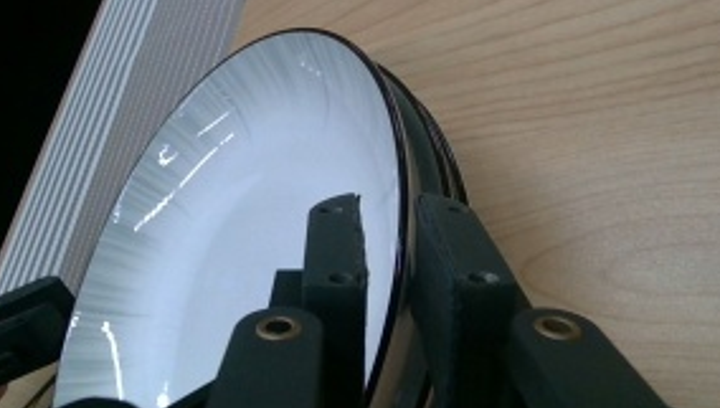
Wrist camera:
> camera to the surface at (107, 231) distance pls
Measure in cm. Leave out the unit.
23.0
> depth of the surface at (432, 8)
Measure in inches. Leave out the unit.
8.6
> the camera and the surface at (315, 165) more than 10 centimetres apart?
Yes.
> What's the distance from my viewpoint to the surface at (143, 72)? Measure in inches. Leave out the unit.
16.4
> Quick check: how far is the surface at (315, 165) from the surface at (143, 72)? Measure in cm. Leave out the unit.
28.6
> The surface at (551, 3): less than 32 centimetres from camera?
Yes.
